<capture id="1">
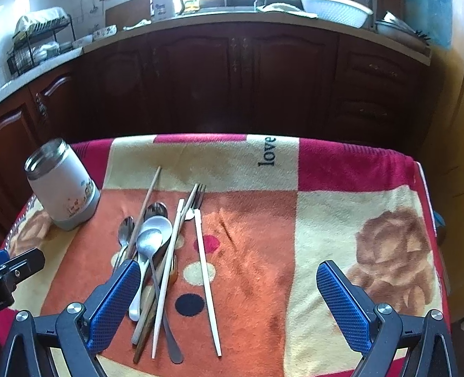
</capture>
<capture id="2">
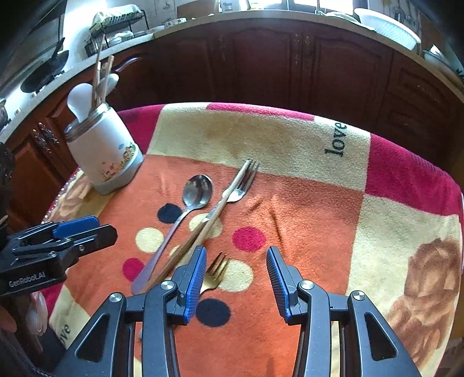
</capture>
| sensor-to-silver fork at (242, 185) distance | 21.6 centimeters. |
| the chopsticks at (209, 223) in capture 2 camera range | 18.7 centimeters. |
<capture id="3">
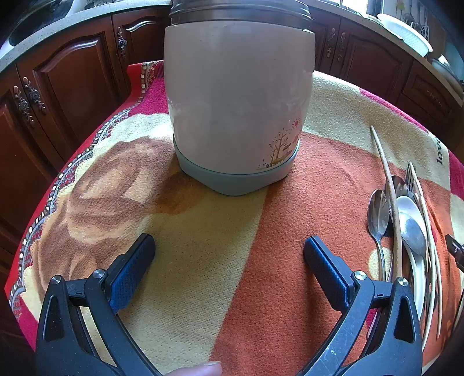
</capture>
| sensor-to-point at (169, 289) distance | 9.2 centimeters. |
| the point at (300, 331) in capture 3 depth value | 7.6 centimeters. |
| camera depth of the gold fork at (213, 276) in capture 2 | 16.4 centimeters. |
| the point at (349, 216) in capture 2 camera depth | 17.7 centimeters. |
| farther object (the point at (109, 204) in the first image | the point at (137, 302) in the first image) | The point at (109, 204) in the first image. |
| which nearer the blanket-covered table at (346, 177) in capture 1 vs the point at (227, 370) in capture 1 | The point at (227, 370) in capture 1. |
